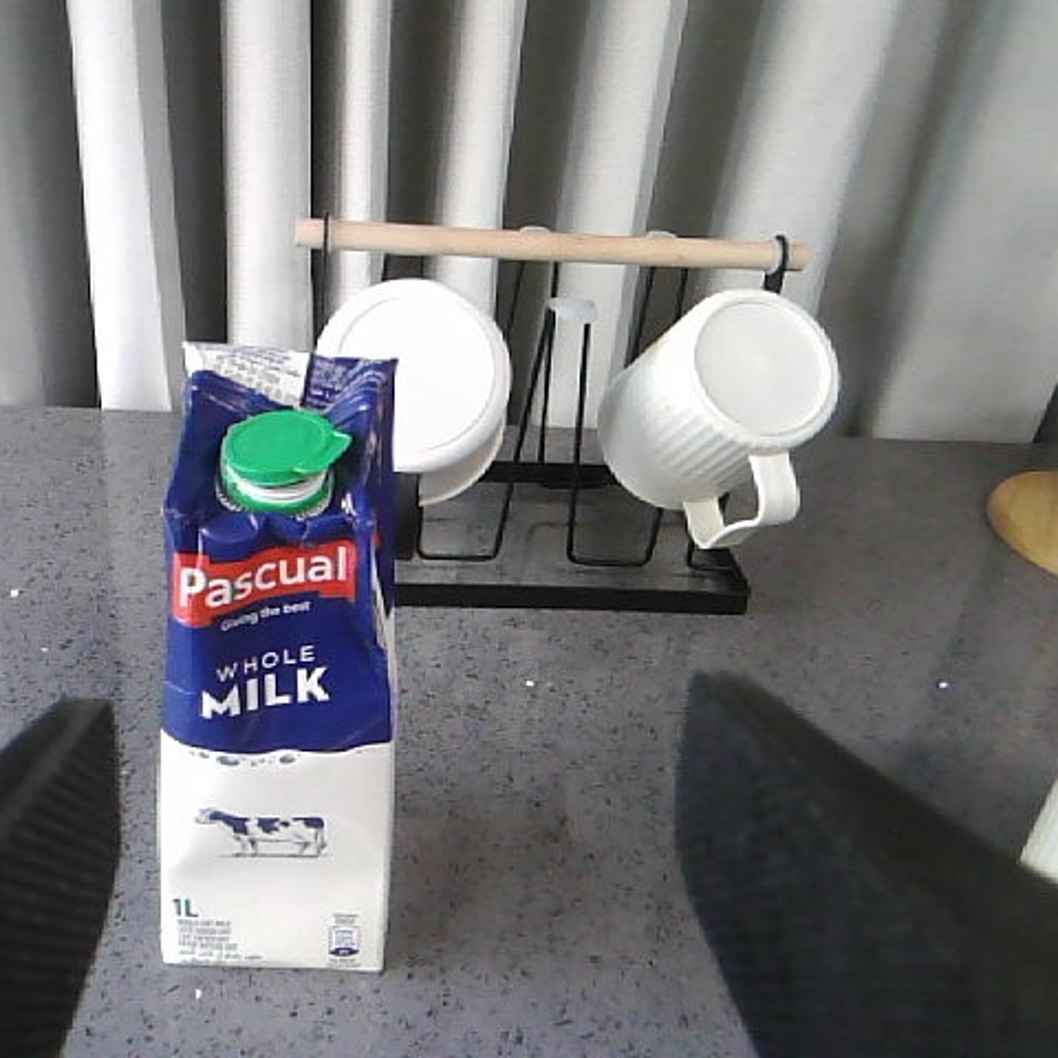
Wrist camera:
**Question:** Check whether the width of the cup at (713, 408) is under 20 centimetres.
**Answer:** Yes.

**Question:** Report the depth value at the cup at (713, 408). Roughly is fine.
**Answer:** 46 centimetres.

